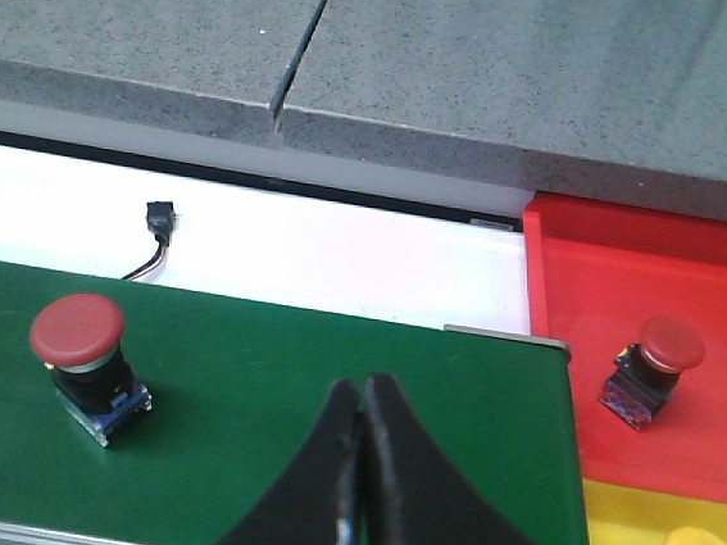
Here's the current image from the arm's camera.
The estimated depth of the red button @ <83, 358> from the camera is 269 millimetres.
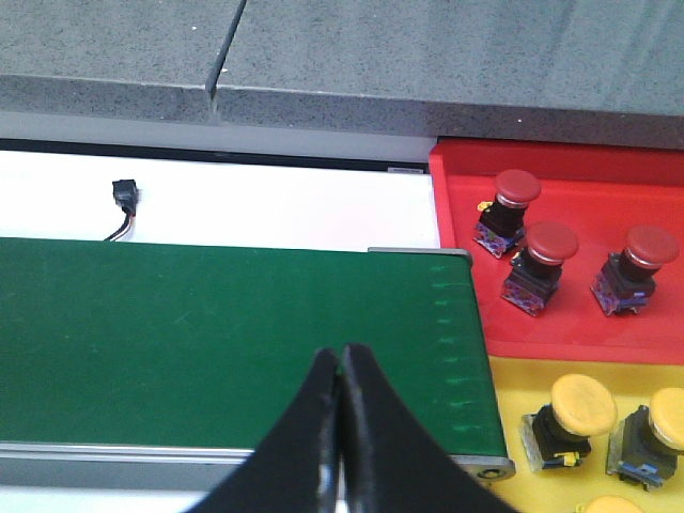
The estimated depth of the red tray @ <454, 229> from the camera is 503 millimetres.
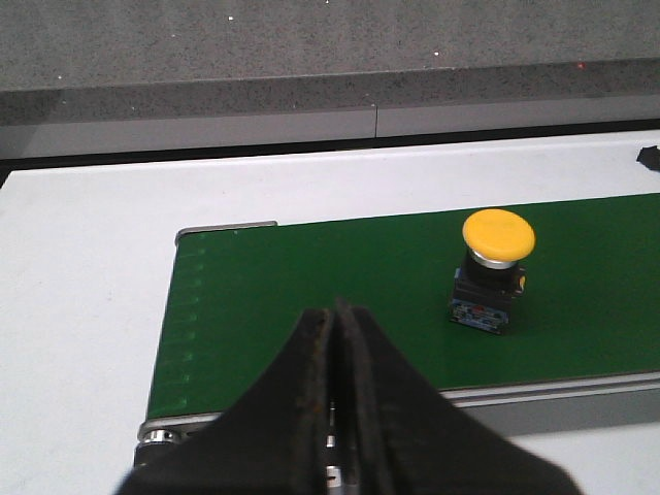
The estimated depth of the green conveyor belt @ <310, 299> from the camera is 344 millimetres.
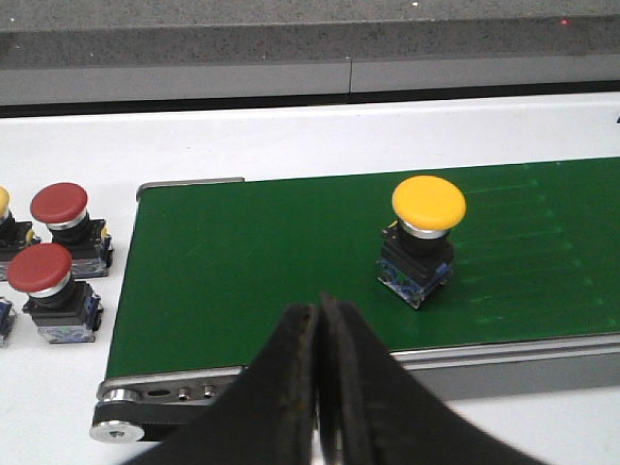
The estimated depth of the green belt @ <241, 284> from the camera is 330 millimetres.
